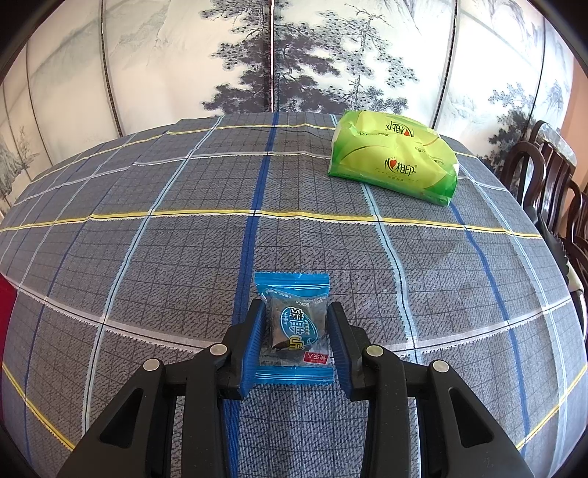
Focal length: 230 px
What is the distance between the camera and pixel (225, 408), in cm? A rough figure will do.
9 cm
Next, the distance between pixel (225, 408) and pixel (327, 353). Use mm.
61 mm
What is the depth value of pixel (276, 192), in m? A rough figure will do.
0.20 m
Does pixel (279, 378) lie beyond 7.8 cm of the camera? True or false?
true
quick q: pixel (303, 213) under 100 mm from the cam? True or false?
false
